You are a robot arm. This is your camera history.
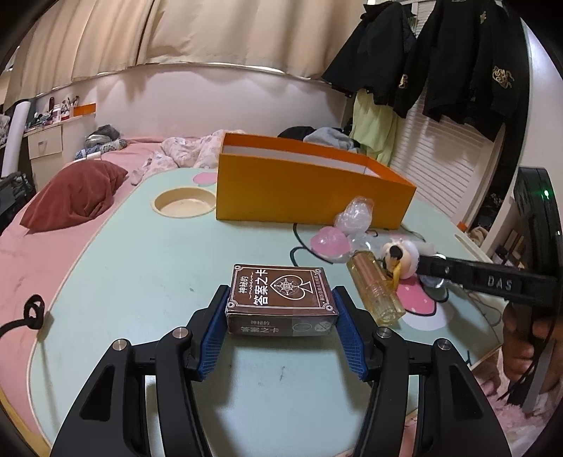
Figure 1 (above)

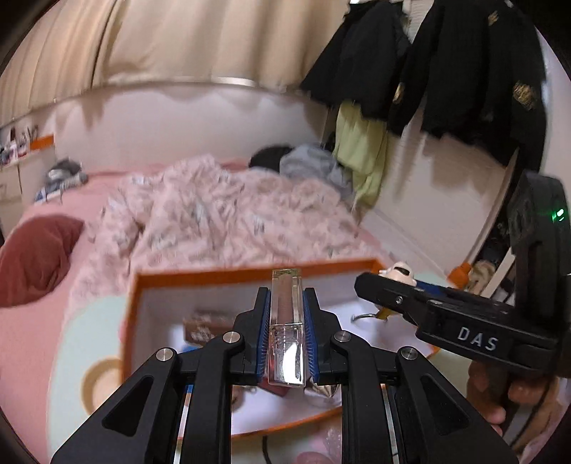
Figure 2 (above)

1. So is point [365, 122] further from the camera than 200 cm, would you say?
No
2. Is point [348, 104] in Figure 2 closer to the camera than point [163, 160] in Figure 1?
No
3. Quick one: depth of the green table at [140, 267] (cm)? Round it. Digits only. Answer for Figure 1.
14
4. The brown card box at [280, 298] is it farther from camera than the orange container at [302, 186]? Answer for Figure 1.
No
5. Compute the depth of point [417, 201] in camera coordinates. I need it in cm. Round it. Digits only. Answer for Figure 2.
80
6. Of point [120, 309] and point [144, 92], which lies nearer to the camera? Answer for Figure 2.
point [120, 309]
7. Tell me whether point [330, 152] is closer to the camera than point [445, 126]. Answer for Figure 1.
Yes
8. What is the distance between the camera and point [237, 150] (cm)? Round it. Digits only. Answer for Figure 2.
128
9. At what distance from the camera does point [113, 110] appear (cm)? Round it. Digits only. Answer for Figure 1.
98
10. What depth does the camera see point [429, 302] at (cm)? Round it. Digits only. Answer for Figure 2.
9
